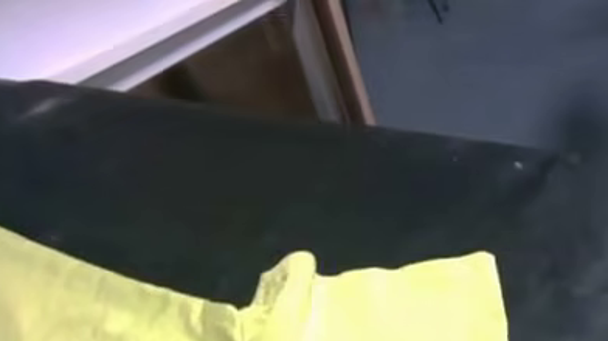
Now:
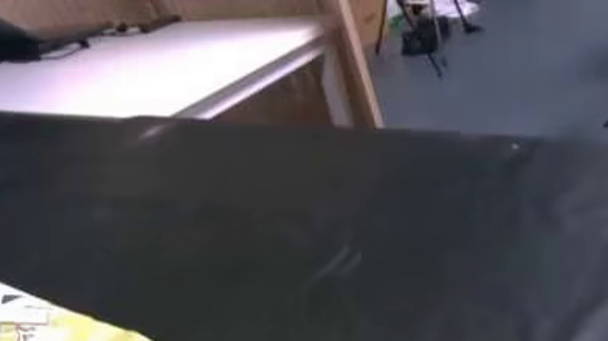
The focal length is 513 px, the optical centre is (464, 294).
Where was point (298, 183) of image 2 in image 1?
[209, 208]
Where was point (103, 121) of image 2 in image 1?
out of view
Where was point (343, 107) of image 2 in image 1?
[320, 65]
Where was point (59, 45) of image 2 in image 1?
out of view
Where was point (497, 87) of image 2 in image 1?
[503, 38]
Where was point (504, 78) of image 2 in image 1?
[512, 27]
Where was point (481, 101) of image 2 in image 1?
[485, 54]
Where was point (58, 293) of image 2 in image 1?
out of view
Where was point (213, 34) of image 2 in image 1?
out of view
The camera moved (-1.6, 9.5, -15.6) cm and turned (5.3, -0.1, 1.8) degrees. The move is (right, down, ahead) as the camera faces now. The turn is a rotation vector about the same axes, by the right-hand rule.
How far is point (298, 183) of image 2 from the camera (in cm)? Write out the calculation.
Match in image 1: (209, 208)
Lens distortion: small
With the camera's turn undone = (209, 208) rotated by (-5.3, 0.1, -1.8) degrees = (211, 264)
Parallax in x = 211 - 298 = -87 px
Pixels from centre = 211 - 464 = -253 px
Depth = (focal length * move right - pixels from centre * move ahead) / parallax = (513 * (-1.6) - (-253) * (-15.6)) / (-87) = (-820.8 - 3946.8) / (-87) = -4767.6 / (-87) = 54.8 cm
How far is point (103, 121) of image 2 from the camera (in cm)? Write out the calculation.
Match in image 1: out of view, so can't triangulate
Depth ≈ 80.2 cm
